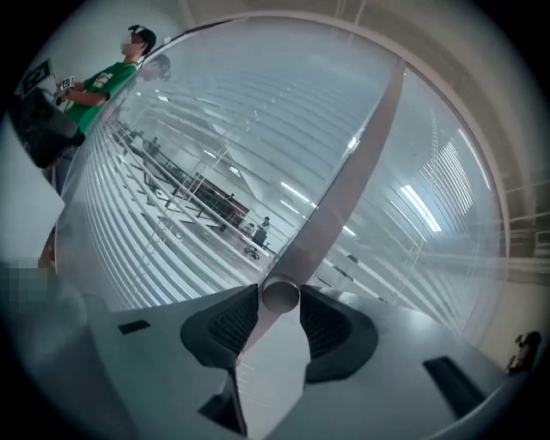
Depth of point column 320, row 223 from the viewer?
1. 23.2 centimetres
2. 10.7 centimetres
2.
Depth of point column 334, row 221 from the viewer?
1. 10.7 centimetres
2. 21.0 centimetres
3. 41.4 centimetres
1.
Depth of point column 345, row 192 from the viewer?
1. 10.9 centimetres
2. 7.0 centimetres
1.
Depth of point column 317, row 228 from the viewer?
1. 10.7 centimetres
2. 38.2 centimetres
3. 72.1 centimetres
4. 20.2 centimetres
1.
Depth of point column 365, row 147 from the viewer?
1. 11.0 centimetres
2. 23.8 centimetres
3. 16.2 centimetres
1.
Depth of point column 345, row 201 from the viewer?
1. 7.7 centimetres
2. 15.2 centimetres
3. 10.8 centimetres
3.
